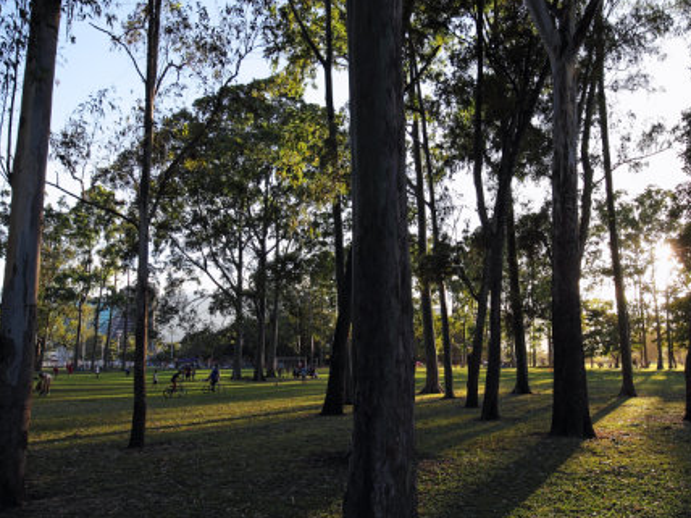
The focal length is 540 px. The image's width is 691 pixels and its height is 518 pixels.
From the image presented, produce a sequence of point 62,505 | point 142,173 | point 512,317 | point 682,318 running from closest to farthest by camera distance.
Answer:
point 62,505
point 142,173
point 512,317
point 682,318

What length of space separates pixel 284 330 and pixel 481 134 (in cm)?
6051

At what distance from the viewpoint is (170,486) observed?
7.98 meters

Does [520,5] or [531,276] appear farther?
[531,276]

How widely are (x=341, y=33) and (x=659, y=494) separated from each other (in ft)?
47.8

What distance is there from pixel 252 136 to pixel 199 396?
13413mm

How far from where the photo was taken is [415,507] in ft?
14.6

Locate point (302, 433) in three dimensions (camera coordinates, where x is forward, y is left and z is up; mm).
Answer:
(13002, 962, -4154)

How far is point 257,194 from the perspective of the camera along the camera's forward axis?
3482 centimetres

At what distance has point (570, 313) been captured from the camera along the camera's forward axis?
36.2 feet

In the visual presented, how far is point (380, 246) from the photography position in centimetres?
440

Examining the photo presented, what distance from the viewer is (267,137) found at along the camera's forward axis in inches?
1095

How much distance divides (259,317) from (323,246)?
963cm

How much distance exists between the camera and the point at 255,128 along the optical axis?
1084 inches

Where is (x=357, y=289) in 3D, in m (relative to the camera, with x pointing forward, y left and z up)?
(4.48, -0.12, -0.25)

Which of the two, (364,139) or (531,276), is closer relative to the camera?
(364,139)

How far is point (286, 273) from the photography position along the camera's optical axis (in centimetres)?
3455

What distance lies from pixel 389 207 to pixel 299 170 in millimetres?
15004

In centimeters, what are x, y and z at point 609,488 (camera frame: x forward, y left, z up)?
(699, -356, -307)

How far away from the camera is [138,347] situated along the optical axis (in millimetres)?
10770

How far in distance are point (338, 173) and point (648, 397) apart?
594 inches

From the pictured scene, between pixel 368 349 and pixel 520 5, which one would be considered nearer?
pixel 368 349

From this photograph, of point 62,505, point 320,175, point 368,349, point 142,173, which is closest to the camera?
point 368,349
